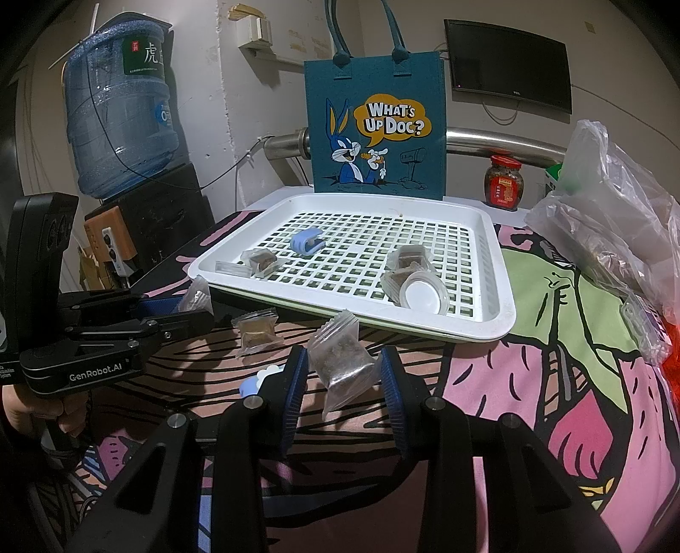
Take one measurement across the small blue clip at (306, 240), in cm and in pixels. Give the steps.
Physical size ≈ 3.0 cm
Endpoints: (303, 230), (311, 255)
Size in pixels = √((311 − 303)² + (255 − 230)²) = 26 px
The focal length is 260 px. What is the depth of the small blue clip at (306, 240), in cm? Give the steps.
Distance from the camera = focal length × physical size / size in pixels = 260 × 3.0 / 26 = 30.0 cm
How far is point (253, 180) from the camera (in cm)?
56.3
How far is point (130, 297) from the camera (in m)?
0.154
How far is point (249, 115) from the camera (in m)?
0.489
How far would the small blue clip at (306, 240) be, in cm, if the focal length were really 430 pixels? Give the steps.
Distance from the camera = focal length × physical size / size in pixels = 430 × 3.0 / 26 = 49.6 cm
